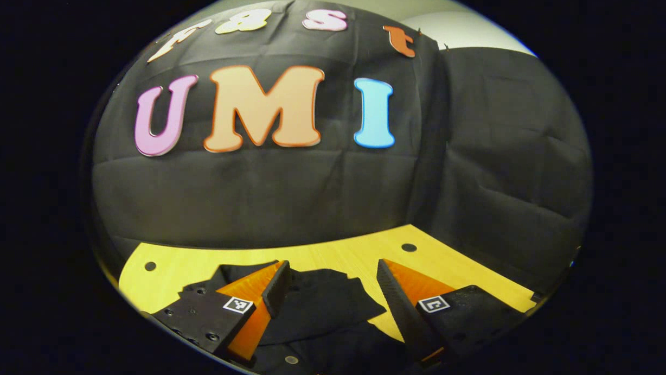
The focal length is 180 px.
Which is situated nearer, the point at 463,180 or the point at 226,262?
the point at 226,262

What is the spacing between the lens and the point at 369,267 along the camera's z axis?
40.4cm

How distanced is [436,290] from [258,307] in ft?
0.338

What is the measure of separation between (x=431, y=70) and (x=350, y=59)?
0.332m

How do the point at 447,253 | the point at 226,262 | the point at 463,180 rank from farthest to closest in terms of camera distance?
the point at 463,180 → the point at 447,253 → the point at 226,262

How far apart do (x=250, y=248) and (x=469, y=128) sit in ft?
2.968

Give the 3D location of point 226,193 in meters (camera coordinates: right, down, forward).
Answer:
(-0.310, 0.020, 0.434)

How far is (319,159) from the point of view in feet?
1.707

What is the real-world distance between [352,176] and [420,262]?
1.248 ft

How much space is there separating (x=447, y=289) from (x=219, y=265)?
1.510 feet

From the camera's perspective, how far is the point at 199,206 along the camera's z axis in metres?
0.402

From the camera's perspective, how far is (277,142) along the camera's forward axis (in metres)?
0.459

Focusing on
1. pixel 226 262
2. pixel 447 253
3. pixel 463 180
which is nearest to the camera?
pixel 226 262

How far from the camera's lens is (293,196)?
0.515 m

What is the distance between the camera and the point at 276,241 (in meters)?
0.515

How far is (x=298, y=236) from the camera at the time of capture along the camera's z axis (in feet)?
1.786

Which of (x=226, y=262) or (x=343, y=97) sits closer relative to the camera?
(x=226, y=262)

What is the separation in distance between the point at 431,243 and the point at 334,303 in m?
0.409

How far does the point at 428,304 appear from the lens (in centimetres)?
5.6

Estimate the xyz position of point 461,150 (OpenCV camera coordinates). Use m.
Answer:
(0.495, -0.164, 0.511)

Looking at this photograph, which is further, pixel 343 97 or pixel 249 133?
pixel 343 97

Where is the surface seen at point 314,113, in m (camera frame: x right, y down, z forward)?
(-0.056, -0.254, 0.472)

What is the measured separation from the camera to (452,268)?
1.124 feet
